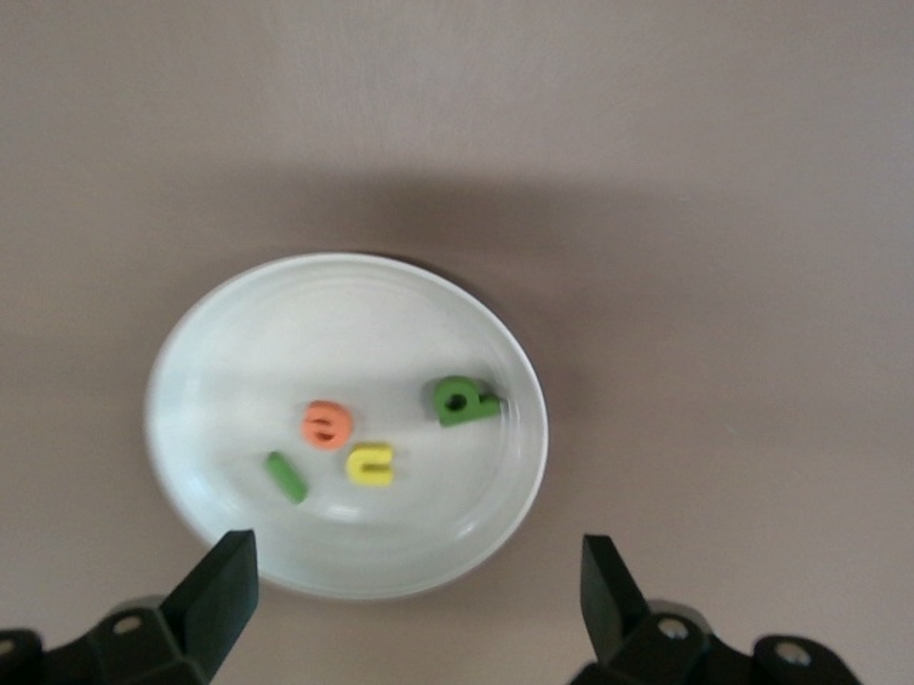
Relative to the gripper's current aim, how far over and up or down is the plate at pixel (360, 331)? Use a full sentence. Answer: For a straight-on approach to the plate at pixel (360, 331), shift the end effector 39 mm left and 52 mm up.
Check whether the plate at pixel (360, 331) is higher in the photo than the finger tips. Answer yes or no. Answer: Yes.
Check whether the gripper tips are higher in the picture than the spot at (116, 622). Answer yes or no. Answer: Yes.
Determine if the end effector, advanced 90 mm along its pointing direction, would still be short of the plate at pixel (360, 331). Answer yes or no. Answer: yes
